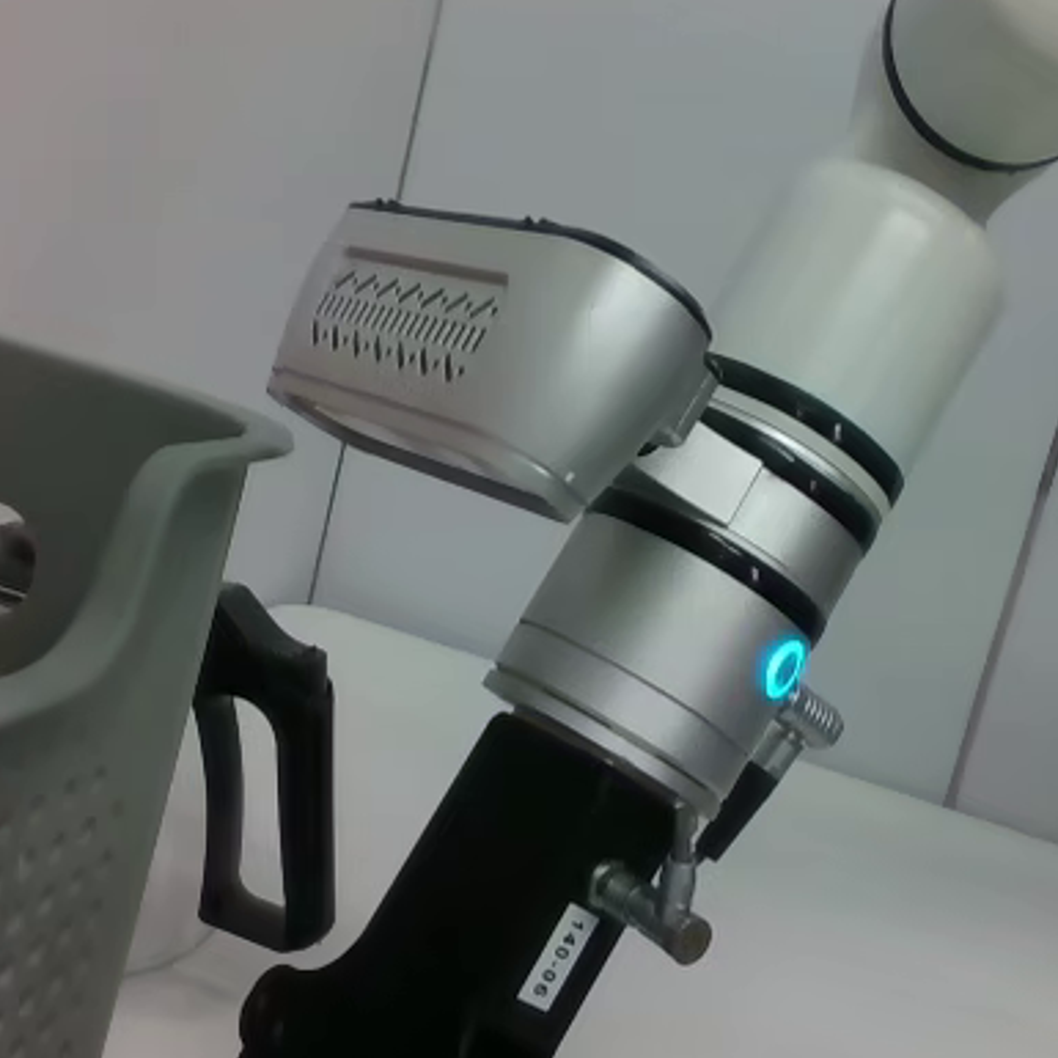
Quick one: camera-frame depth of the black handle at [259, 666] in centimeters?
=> 48.7 cm
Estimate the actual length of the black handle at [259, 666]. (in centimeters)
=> 10.5 cm
